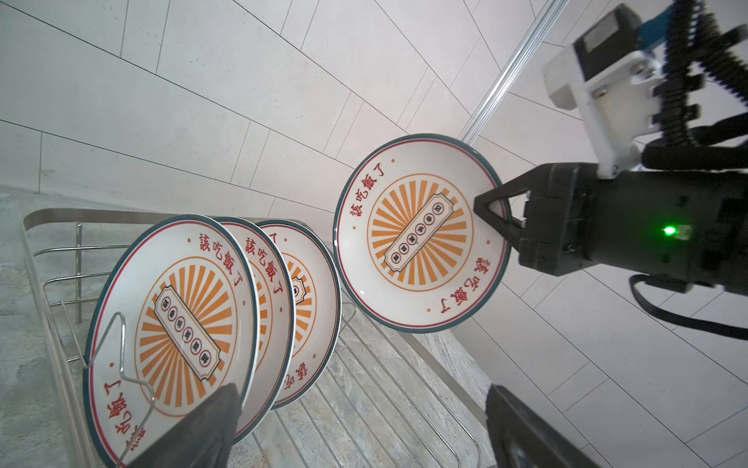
Moving the gripper left: does that take it away from the dish rack seen at (x=372, y=416)?
A. No
B. Yes
Answer: B.
To line up with the white plate seen at (x=422, y=257), should the gripper slide right or left?
A. left
B. right
Answer: B.
Determine whether the gripper lies to the right or left of the red-character plate seen at (x=315, y=285) in image coordinates.
A. left
B. right
Answer: B.
